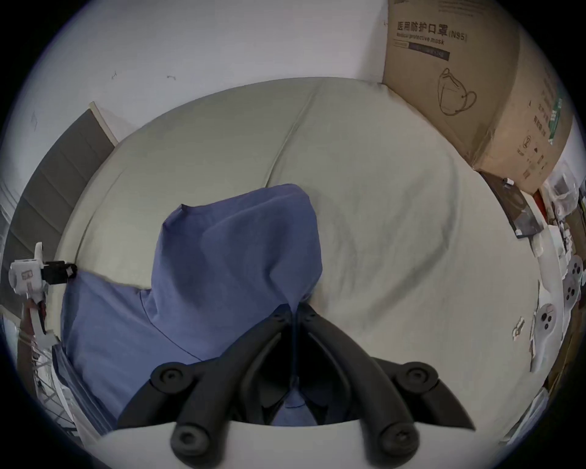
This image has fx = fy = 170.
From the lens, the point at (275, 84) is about 46.7 centimetres away.
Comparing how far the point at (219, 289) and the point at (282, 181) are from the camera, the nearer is the point at (219, 289).
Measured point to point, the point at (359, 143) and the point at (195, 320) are 31.2 centimetres apart.
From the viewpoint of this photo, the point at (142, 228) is 19.4 centimetres away.
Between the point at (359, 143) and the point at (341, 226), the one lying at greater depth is the point at (359, 143).
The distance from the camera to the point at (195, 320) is 13.0 centimetres.
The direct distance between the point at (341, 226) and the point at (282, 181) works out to 9.0 centimetres.
